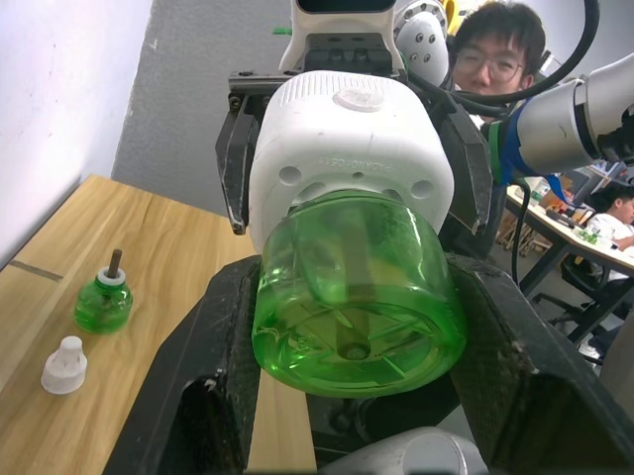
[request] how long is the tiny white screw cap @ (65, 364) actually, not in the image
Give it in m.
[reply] 0.043
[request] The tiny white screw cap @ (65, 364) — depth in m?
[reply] 0.277
